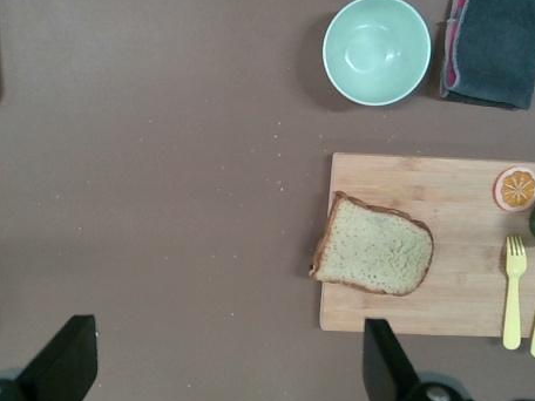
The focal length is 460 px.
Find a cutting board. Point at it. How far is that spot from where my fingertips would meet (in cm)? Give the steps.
Where the fingertips would meet: at (234, 328), depth ≈ 16.4 cm
Cutting board: at (442, 191), depth ≈ 57.3 cm
Forward = object depth − fingertip depth = 57.3 − 16.4 = 40.9 cm
Right of the fingertips ≈ 23.6 cm
Down from the fingertips ≈ -2.4 cm
Total distance = √(forward² + right² + down²) = √(40.9² + 23.6² + (-2.4)²) = 47.3 cm
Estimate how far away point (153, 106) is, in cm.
56.6
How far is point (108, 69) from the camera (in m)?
0.56
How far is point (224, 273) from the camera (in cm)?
60.5
